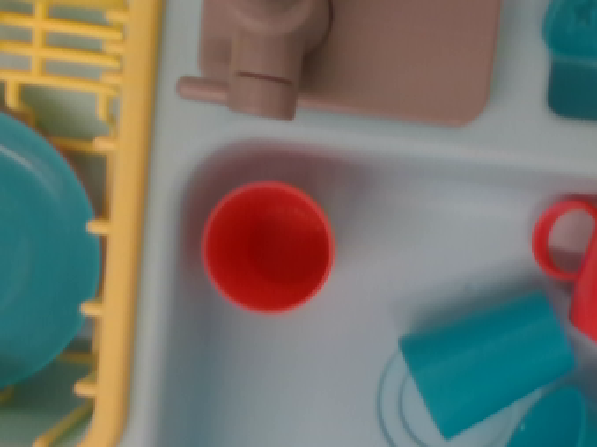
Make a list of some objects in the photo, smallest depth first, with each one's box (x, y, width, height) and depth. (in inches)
- teal cup: [400, 292, 176, 148]; 14.2 in
- red cup: [201, 181, 134, 132]; 15.2 in

